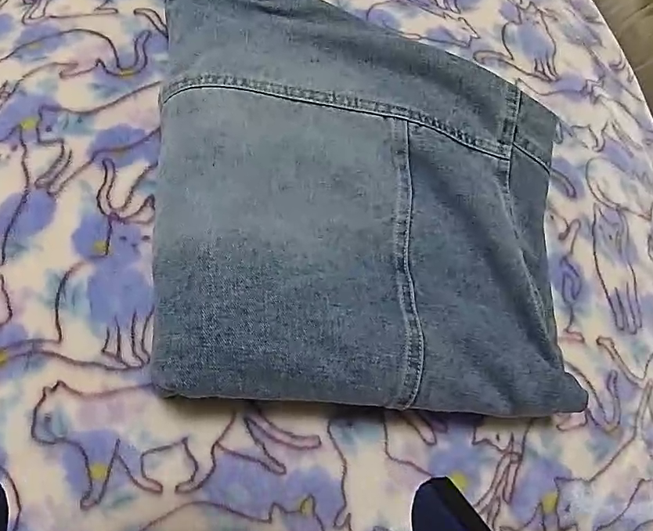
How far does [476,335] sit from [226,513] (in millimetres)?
183

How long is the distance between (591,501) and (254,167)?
1.100 feet

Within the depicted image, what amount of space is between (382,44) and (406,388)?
251 mm

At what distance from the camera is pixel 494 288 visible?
0.32 metres

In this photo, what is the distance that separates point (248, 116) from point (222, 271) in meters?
0.11

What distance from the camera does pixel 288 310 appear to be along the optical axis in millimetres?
243

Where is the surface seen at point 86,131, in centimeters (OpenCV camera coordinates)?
(-16.5, -10.3, 30.6)

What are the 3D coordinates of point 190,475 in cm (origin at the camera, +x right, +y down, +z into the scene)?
(-7.4, 11.9, 24.5)

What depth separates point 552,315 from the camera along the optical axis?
1.074ft

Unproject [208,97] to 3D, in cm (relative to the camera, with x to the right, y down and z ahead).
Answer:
(-6.8, -10.7, 28.4)

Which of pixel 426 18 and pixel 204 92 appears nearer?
pixel 204 92

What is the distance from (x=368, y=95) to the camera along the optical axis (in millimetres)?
325

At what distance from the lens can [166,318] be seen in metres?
0.23

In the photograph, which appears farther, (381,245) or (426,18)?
(426,18)

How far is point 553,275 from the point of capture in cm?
35.4

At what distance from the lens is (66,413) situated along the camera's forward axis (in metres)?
0.24

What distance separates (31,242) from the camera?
269mm

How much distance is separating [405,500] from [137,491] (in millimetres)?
164

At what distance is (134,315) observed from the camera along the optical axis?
0.886ft

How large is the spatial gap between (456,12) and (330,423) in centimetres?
41.3

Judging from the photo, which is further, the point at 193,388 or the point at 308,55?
the point at 308,55
